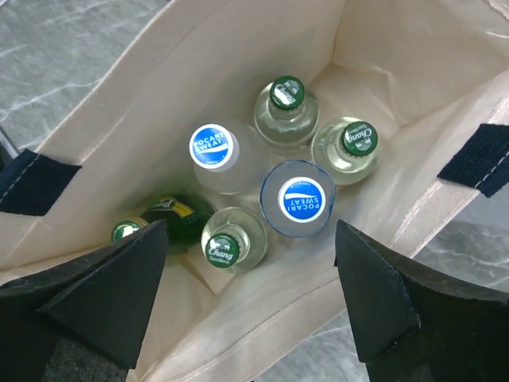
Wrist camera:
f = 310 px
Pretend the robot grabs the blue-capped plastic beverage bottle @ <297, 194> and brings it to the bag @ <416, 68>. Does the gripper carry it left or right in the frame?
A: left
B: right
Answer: B
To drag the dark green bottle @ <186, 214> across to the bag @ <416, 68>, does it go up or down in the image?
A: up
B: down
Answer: A
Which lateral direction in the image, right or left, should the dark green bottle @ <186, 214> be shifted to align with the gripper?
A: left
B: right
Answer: B
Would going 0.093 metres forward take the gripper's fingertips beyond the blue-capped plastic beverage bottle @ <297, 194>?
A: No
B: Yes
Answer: B
